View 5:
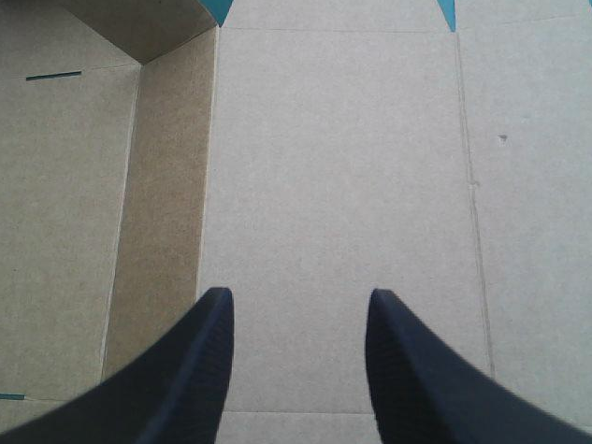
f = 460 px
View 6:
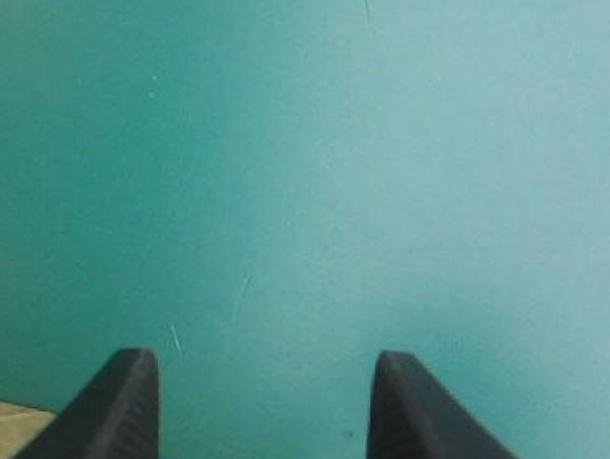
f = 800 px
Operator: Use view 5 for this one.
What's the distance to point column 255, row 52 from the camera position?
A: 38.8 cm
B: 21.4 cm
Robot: A
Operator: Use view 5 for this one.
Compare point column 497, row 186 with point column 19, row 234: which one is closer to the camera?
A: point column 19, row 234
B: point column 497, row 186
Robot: B
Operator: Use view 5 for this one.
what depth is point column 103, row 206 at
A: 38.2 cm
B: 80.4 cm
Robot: A
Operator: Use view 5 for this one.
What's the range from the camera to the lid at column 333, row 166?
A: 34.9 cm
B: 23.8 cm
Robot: A
